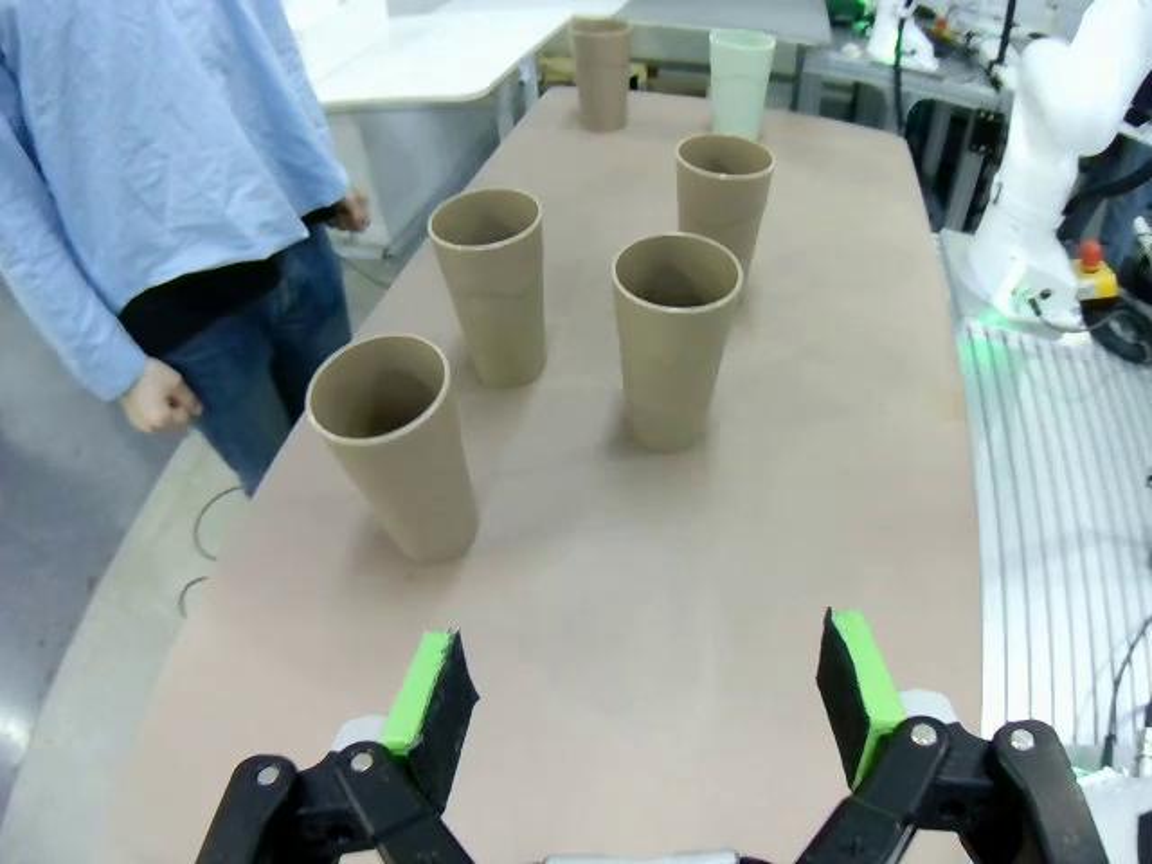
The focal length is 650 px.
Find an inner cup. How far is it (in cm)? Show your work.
Position in the image: (674, 270)
Edges: (614, 271), (740, 271)
Size in pixels = 740 - 614 = 126 px
Actual size ≈ 8.7 cm
Depth = focal length * actual size / size in pixels = 650 * 8.7 / 126 = 44.9 cm
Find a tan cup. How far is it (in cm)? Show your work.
Position in the image: (382, 409)
Edges: (340, 462), (459, 439)
Size in pixels = sqrt((459 - 340)^2 + (462 - 439)^2) = 121 px
Actual size ≈ 7.3 cm
Depth = focal length * actual size / size in pixels = 650 * 7.3 / 121 = 39.2 cm
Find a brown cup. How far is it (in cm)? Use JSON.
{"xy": [602, 40], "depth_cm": 76.5}
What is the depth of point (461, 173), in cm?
270.0
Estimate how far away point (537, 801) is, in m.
0.36
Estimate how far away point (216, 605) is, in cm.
45.4
